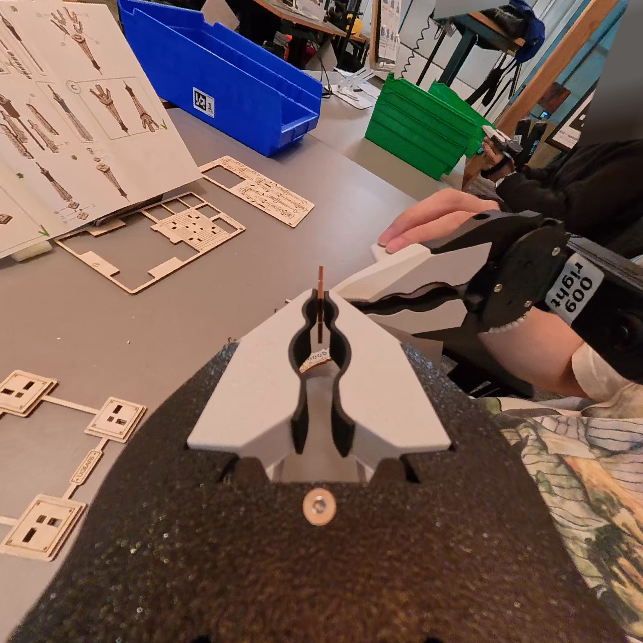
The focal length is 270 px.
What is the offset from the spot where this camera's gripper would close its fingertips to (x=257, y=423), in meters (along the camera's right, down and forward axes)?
(-0.016, 0.041, -0.083)

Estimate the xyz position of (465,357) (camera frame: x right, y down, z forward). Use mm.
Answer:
(222, 56, 417)

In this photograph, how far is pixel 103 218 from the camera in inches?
10.52

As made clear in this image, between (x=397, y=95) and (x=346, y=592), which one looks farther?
(x=397, y=95)

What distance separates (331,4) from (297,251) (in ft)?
16.640

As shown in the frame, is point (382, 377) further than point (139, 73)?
No

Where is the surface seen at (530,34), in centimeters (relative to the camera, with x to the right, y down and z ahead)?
(146.4, -200.4, 188.5)

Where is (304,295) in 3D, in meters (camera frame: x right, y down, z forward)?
(-0.008, -0.012, 0.125)

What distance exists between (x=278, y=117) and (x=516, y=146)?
833mm

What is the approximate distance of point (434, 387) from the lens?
80mm

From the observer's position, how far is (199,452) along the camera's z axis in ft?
0.206

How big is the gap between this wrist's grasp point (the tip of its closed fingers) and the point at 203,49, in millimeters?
506

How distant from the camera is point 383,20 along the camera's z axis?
863mm

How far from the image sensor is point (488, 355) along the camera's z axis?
432 millimetres

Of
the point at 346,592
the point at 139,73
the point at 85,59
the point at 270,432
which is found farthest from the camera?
the point at 139,73

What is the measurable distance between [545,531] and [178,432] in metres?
0.080

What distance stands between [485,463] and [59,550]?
8.38 inches

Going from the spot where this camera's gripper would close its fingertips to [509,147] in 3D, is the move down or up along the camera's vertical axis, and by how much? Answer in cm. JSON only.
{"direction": "up", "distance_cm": 52.4}

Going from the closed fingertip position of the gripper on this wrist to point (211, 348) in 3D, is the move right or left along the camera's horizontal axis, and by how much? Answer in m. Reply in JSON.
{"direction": "left", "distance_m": 0.099}

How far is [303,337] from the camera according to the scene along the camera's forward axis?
101 millimetres

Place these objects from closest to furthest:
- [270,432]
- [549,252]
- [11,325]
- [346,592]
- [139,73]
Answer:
[346,592] < [270,432] < [549,252] < [11,325] < [139,73]

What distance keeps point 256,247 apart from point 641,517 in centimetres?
40.6

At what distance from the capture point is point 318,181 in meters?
0.521

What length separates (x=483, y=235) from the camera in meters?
0.155

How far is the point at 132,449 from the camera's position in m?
0.063

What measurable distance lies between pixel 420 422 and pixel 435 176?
3.049 ft
